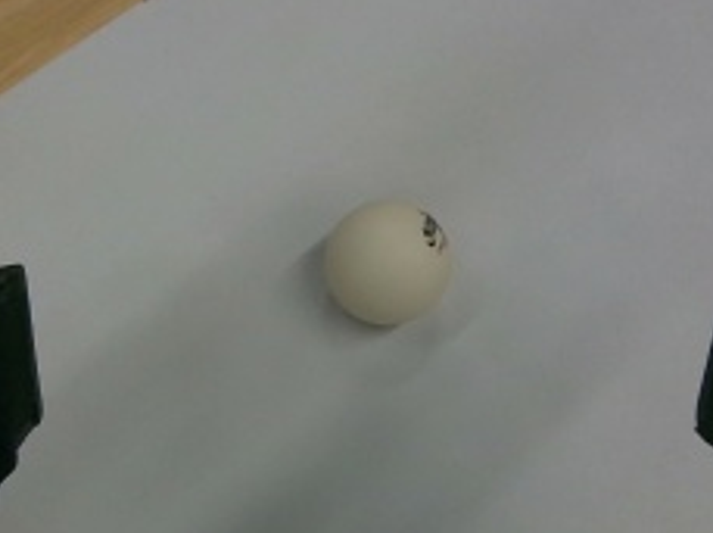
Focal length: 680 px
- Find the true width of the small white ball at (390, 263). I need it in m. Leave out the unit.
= 0.039
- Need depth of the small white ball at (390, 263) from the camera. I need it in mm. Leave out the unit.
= 202
